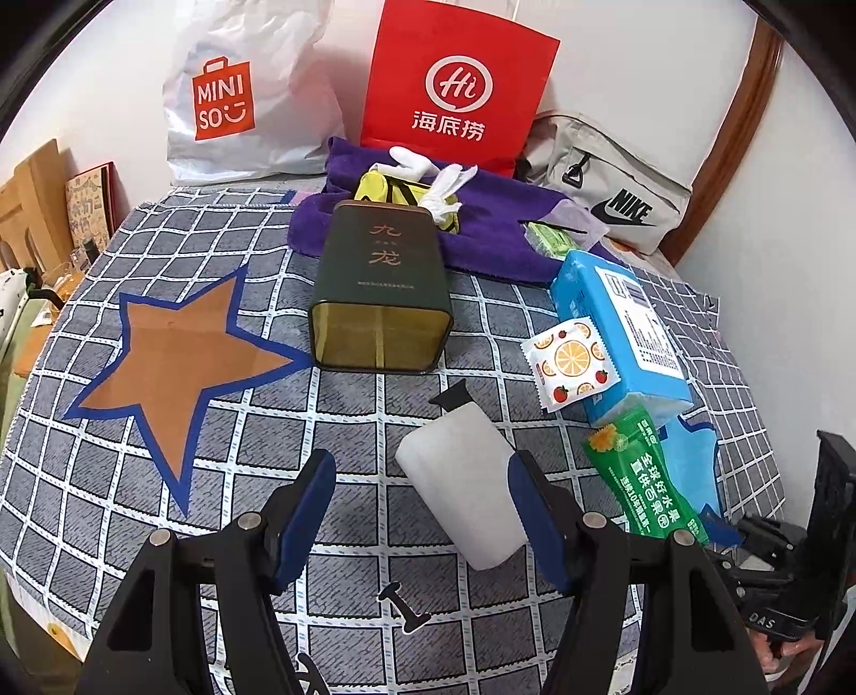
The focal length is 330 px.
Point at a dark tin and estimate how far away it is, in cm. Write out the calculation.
Location: (380, 299)
Edge pixels: (314, 284), (449, 290)
Apparent size = sqrt((449 - 314)^2 + (290 - 284)^2) = 135 px
Real size ≈ 7.5 cm
Depth = focal length * real size / apparent size = 330 * 7.5 / 135 = 18.3 cm
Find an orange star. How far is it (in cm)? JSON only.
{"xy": [181, 364], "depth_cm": 18.1}
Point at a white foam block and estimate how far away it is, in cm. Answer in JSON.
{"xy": [460, 482], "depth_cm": 15.2}
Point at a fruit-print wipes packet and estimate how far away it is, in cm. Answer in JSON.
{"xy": [571, 364], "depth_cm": 22.2}
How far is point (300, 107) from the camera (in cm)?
26.2
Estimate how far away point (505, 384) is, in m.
0.233
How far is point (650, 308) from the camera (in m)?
0.248
